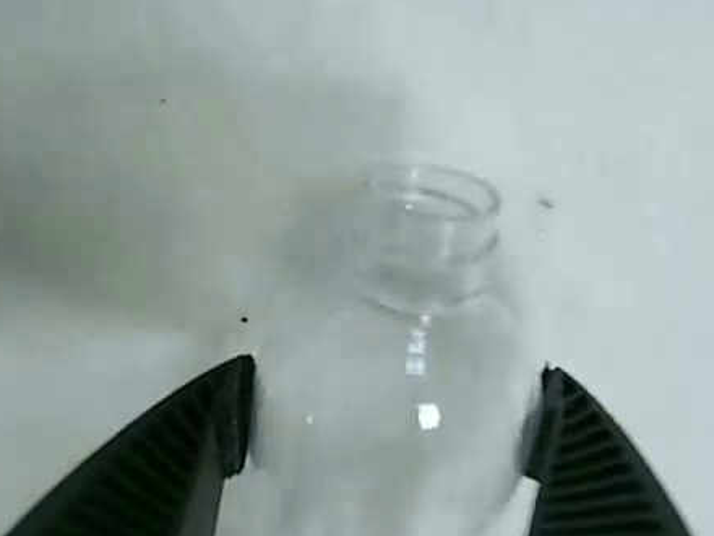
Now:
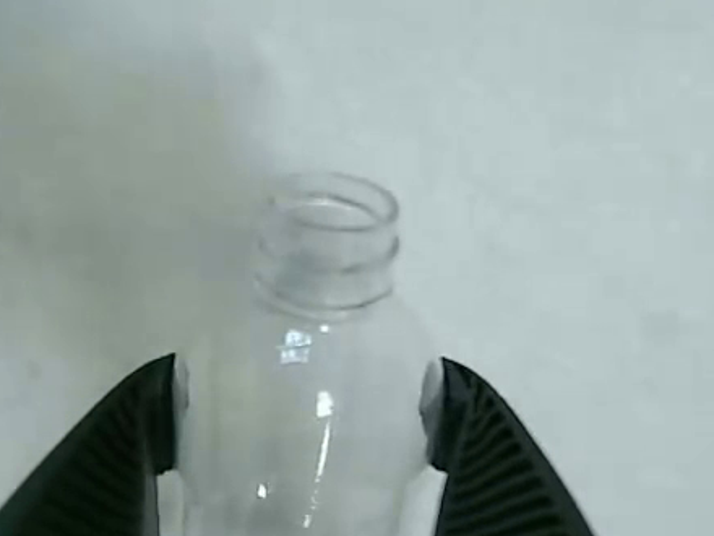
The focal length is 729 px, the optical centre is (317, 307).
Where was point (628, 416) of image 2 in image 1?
out of view
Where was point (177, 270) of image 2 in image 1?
hidden
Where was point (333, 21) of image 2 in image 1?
out of view
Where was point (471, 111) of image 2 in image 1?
out of view
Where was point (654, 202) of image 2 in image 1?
out of view
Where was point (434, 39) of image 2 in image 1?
out of view
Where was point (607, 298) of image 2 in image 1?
out of view
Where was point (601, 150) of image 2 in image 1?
out of view
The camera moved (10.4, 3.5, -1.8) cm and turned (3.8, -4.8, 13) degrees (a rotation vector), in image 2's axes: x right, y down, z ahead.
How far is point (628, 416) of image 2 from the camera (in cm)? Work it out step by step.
Same point in image 1: out of view, so can't triangulate
Estimated depth ≈ 15.8 cm
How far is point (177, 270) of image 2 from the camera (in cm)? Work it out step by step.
Same point in image 1: hidden, so can't triangulate
Estimated depth ≈ 14.7 cm
